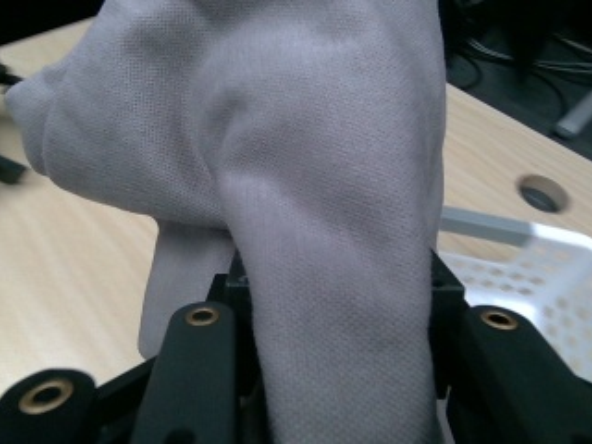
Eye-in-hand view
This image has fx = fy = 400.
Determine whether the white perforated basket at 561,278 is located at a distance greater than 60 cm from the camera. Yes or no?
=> No
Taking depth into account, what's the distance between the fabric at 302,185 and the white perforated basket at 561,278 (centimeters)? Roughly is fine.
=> 28 cm
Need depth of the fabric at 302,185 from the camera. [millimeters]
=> 71 mm
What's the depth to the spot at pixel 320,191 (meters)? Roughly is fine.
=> 0.07 m
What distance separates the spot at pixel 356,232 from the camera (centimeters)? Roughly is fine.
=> 7 cm
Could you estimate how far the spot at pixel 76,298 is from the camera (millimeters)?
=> 283 mm
